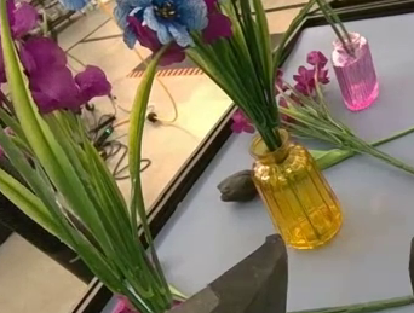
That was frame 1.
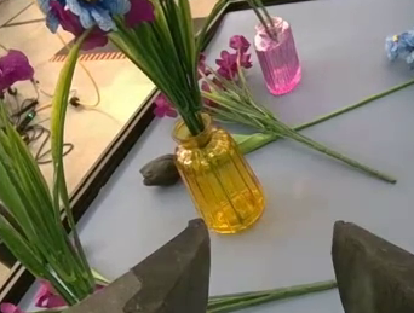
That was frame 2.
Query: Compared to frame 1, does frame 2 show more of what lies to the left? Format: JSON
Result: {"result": "no"}
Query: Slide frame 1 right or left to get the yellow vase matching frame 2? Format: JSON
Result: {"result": "left"}
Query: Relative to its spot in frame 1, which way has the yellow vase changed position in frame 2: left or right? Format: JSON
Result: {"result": "left"}
